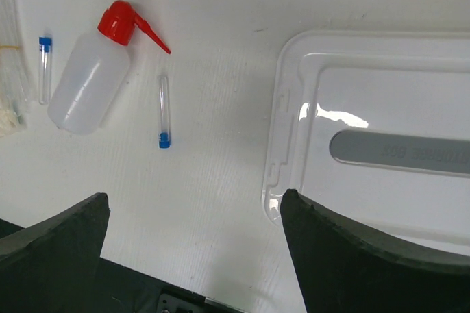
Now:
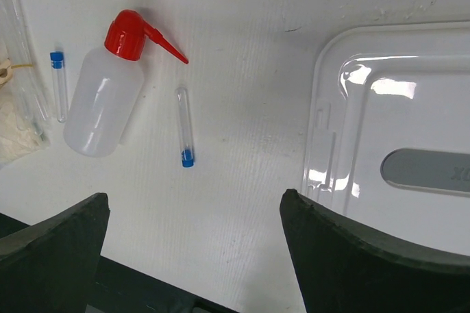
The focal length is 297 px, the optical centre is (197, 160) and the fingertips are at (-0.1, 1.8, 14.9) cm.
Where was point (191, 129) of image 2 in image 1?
[169, 114]
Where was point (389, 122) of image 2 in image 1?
[336, 107]
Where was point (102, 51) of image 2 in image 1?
[95, 34]
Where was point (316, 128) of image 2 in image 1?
[278, 111]
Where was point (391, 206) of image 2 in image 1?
[337, 180]
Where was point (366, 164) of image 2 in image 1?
[318, 143]
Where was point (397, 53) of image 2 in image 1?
[340, 51]
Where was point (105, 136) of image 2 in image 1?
[90, 115]
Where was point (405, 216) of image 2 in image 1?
[348, 188]
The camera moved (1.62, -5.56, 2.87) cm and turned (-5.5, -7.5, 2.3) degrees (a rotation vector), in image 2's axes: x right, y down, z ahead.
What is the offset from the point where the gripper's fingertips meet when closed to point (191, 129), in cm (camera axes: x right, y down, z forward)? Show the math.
Same point in image 1: (169, 114)
Lens distortion: small
Without the rotation = (169, 114) rotated by (5.5, 7.5, -2.3) degrees = (205, 85)
Shift in y = 85 - 129 = -44 px
Pixels from centre = 85 - 160 = -75 px
Depth = (focal length * move down - pixels from centre * move ahead) / shift = (297 * (-5.56) - (-75) * 2.87) / (-44) = (-1651.32 - (-215.25)) / (-44) = -1436.07 / (-44) = 32.6 cm
Right of the camera = (x - centre x) * depth / focal length = (191 - 197) * 32.6 / 297 = -0.7 cm
Down from the camera = (y - centre y) * depth / focal length = (129 - 160) * 32.6 / 297 = -3.4 cm
From the fingertips = (right, down, depth) - fingertips = (-0.7, -3.4, 32.6) - (-0.1, 1.8, 14.9) = (-0.6, -5.2, 17.7) cm
Between the fingers? no
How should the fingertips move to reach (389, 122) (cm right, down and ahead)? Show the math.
Same point in image 1: (336, 107)
Lens distortion: small
Without the rotation = (336, 107) rotated by (5.5, 7.5, -2.3) degrees = (388, 65)
Shift in y = 65 - 122 = -57 px
Pixels from centre = 65 - 160 = -95 px
Depth = (focal length * move down - pixels from centre * move ahead) / shift = (297 * (-5.56) - (-95) * 2.87) / (-57) = (-1651.32 - (-272.65)) / (-57) = -1378.67 / (-57) = 24.2 cm
Right of the camera ~ 15.9 cm
Down from the camera ~ -3.1 cm
From the fingertips = (right, down, depth) - fingertips = (15.9, -3.1, 24.2) - (-0.1, 1.8, 14.9) = (16.0, -4.9, 9.3) cm
Between the fingers? no
